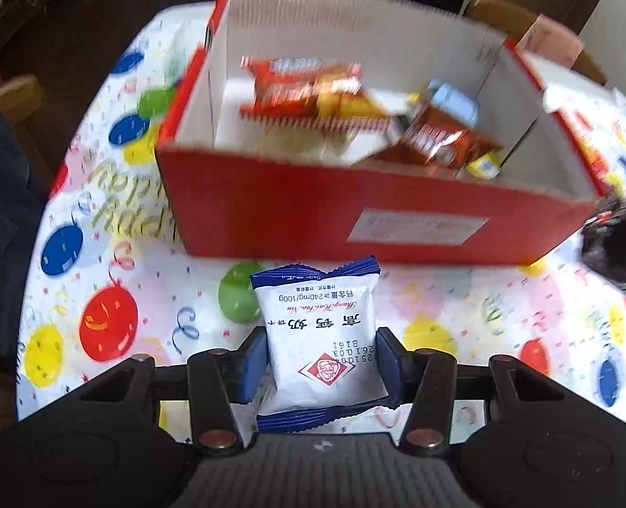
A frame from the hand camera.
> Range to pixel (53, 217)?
229 mm
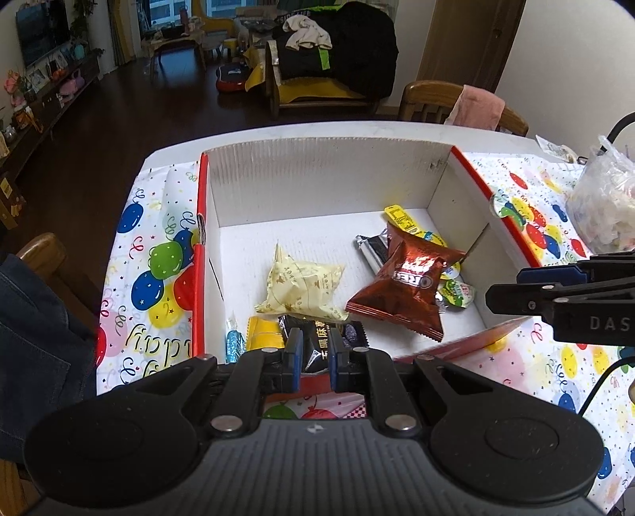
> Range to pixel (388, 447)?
51 mm
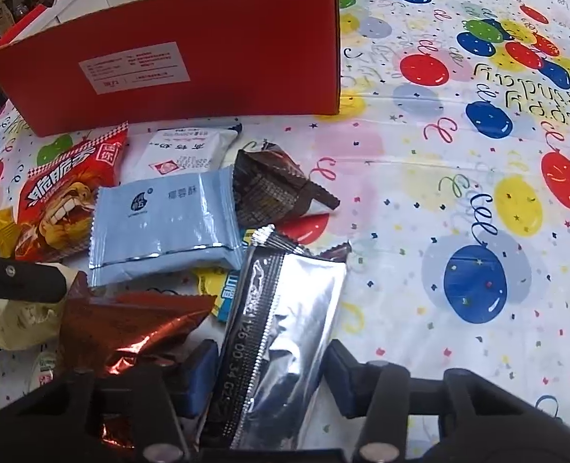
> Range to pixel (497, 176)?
214 mm
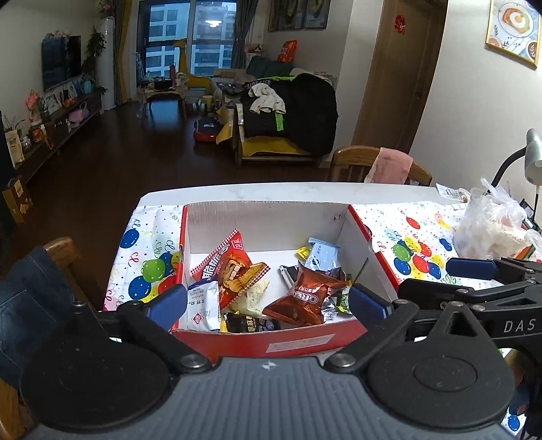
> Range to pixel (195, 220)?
393 mm
